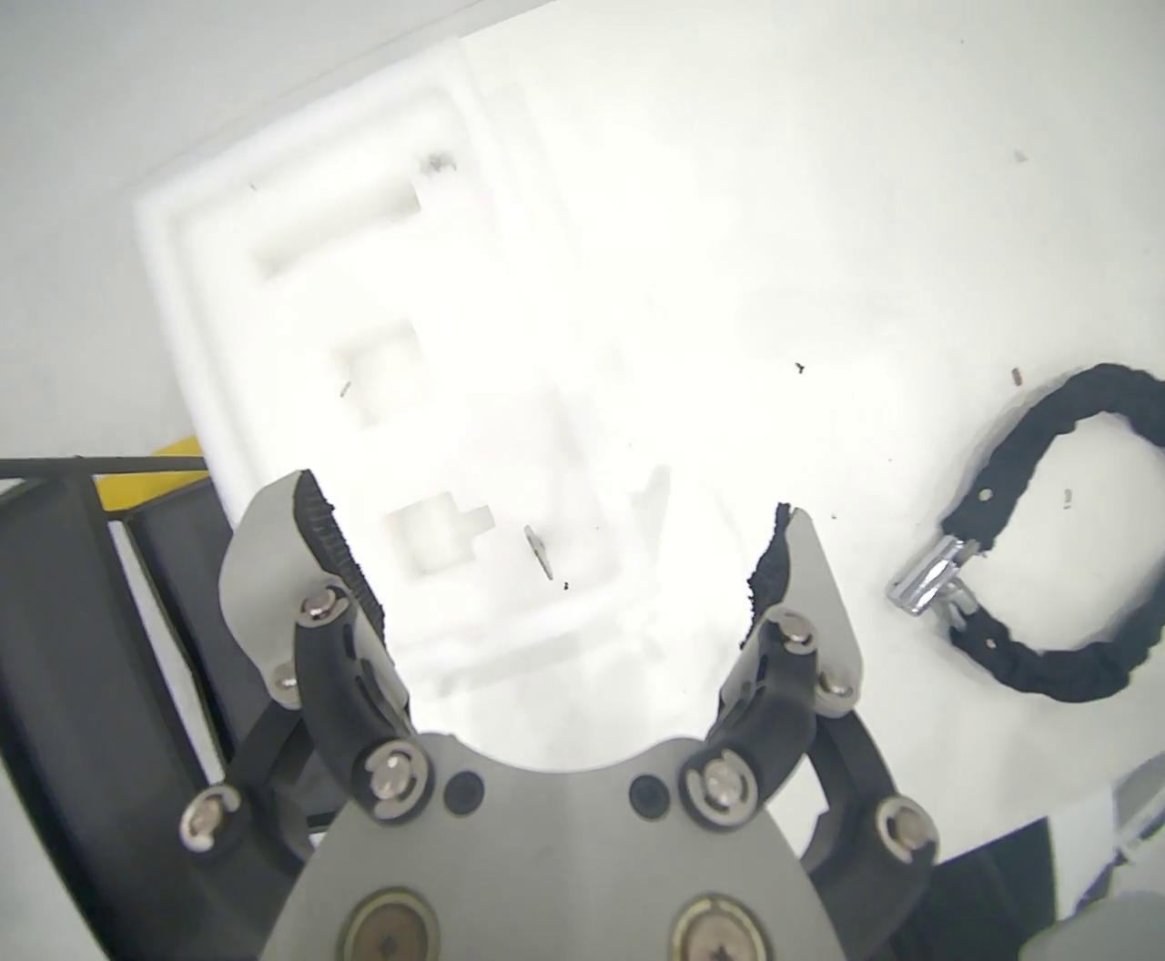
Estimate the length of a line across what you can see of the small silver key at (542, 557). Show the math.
Actual span ~ 2.9 cm
Opposite edges: (526, 526), (553, 577)
Apparent span = sqrt((553 - 526)**2 + (577 - 526)**2) = 58 px
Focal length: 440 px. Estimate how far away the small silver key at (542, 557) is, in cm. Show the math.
Depth = focal length * actual span / apparent span = 440 * 2.9 / 58 = 22.0 cm
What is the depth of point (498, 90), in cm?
24.1
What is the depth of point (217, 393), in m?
0.21
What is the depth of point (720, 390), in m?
0.25
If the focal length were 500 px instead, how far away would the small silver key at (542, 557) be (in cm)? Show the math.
Depth = focal length * actual span / apparent span = 500 * 2.9 / 58 = 25.0 cm
